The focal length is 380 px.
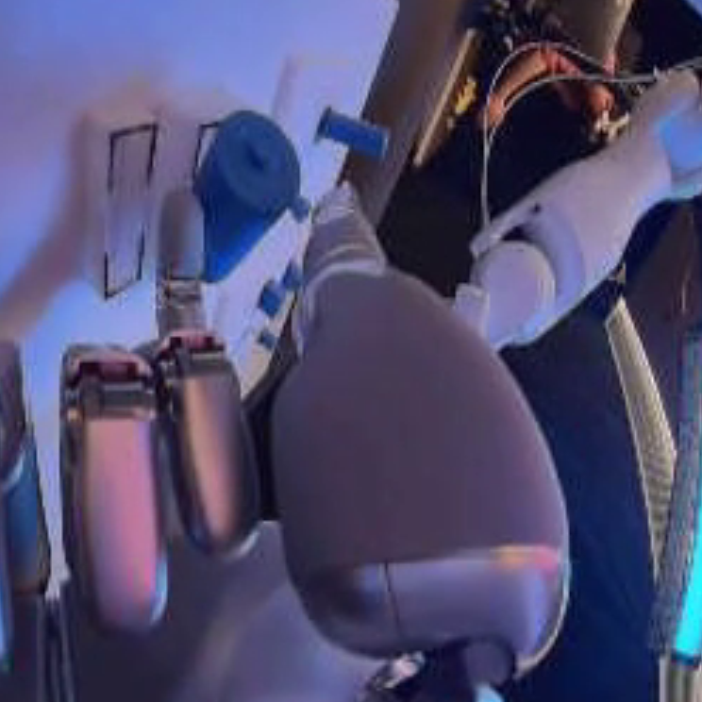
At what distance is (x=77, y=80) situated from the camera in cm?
7.5

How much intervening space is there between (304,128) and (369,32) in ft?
0.31

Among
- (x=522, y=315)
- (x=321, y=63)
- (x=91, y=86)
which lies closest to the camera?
(x=91, y=86)

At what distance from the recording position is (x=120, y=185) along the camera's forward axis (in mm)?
98

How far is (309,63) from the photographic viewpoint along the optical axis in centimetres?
18.9

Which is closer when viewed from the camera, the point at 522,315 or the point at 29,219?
the point at 29,219

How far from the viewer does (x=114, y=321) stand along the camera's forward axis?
144 mm

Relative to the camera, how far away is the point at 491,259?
1.283 feet

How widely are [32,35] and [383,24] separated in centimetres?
27.2

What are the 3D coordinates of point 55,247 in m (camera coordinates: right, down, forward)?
(-0.095, -0.026, 0.096)

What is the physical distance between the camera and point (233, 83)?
13.9 cm

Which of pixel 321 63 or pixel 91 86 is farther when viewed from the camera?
pixel 321 63

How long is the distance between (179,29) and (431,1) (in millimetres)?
364

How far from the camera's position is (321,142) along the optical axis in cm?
25.1

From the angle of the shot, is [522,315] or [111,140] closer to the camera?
[111,140]

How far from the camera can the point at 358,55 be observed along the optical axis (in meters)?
0.24

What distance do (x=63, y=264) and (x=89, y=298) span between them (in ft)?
0.07

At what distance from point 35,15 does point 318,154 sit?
0.22 meters

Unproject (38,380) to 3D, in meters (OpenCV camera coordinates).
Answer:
(-0.120, 0.012, 0.114)

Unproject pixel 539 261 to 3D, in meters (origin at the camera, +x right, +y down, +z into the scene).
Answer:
(0.195, -0.068, 0.370)

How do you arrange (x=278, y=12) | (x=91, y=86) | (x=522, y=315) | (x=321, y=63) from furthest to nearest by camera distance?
(x=522, y=315), (x=321, y=63), (x=278, y=12), (x=91, y=86)

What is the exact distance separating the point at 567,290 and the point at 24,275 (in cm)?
45.6

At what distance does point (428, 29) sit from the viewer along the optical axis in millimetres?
389
